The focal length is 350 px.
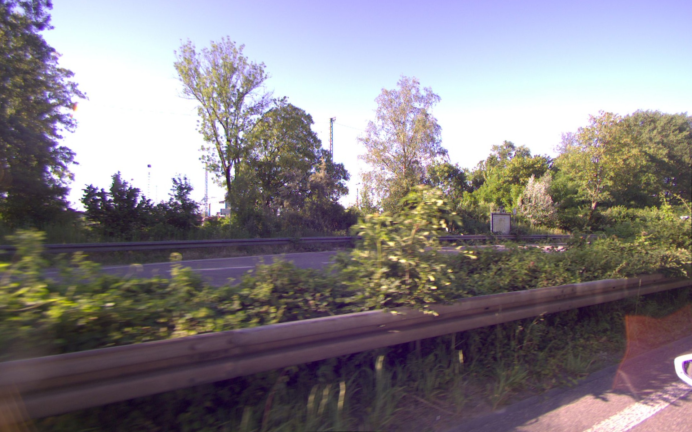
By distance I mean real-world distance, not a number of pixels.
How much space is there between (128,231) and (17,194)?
933 cm

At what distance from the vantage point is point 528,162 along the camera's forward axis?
50.0 metres

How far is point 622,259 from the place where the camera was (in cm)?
520

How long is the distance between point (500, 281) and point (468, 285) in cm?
57

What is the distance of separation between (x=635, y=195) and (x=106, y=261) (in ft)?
318

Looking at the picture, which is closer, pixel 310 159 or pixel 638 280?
pixel 638 280

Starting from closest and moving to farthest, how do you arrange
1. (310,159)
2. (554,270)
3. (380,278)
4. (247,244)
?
(380,278) → (554,270) → (247,244) → (310,159)

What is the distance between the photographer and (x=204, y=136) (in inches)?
1498

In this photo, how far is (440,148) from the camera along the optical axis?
2904 cm

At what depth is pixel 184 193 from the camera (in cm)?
1831

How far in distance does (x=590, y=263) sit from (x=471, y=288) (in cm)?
242

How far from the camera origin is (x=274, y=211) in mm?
21653

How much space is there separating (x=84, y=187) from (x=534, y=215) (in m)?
35.8

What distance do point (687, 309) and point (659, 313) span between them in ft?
2.05

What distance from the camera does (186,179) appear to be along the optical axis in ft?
59.3

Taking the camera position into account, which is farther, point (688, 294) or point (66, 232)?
point (66, 232)

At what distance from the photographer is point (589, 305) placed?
5.01 m

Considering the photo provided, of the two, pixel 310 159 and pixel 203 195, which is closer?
pixel 203 195

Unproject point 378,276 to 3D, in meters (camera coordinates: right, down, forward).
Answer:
(0.26, 0.47, 2.98)

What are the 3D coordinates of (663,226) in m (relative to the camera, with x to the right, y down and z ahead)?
(6.45, 0.17, 7.26)

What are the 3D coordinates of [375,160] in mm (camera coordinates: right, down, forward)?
(2120, -4453, 28153)

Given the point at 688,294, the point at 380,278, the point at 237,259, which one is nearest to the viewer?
the point at 380,278

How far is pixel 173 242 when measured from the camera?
1525 centimetres
